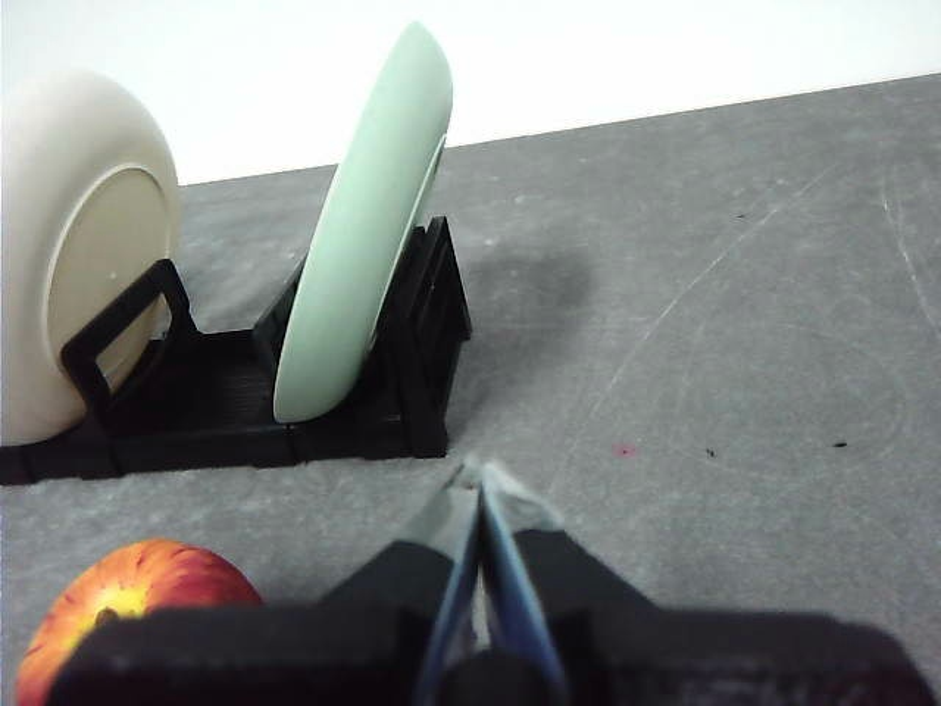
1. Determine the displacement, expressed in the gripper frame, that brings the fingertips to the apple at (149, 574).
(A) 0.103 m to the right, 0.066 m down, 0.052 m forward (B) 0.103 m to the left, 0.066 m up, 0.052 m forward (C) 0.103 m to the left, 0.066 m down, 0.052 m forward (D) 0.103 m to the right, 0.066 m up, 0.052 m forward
C
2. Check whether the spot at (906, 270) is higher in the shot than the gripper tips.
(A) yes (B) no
A
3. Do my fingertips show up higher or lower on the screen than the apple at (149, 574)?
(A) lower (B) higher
B
